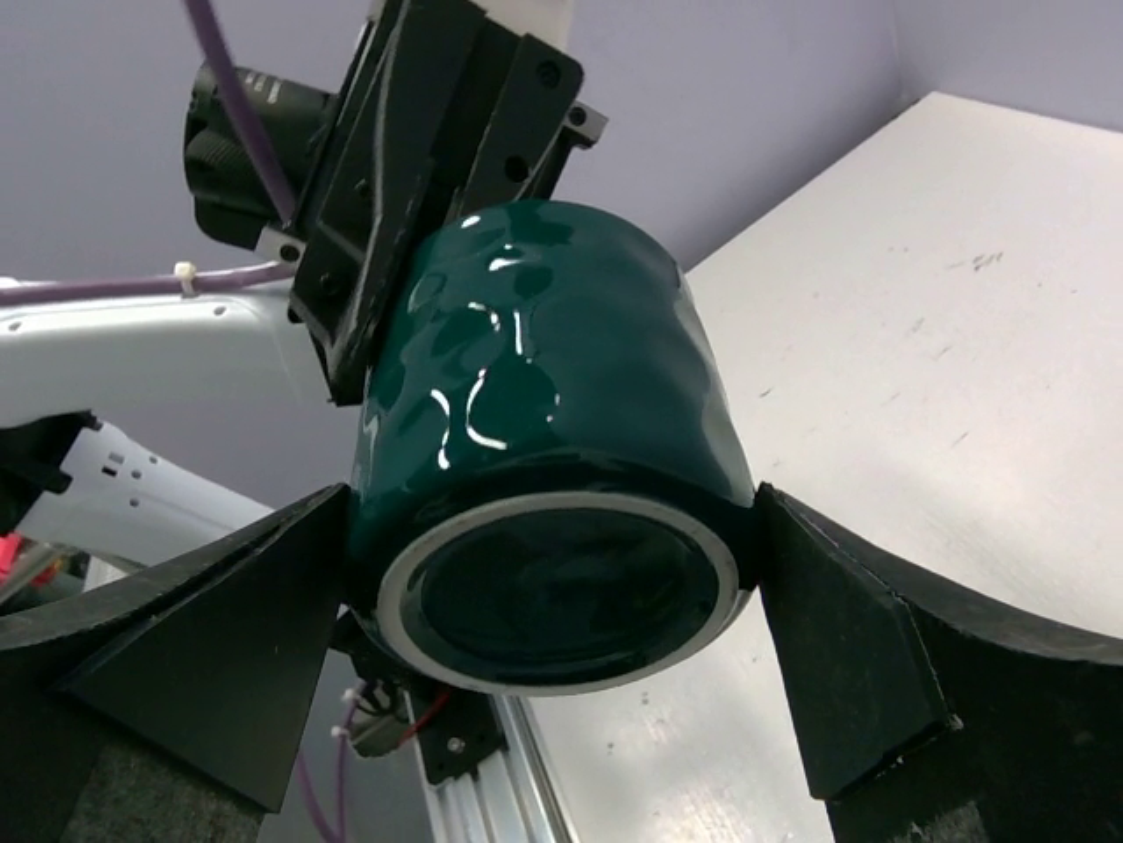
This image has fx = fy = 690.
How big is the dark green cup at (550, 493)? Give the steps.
Physical span ~ 10.8 cm
Edge pixels: (550, 202), (550, 692)
Apparent span = 692 - 202 = 490 px
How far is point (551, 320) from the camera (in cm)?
12.8
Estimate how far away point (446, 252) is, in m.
0.154
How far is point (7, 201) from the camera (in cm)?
56.9
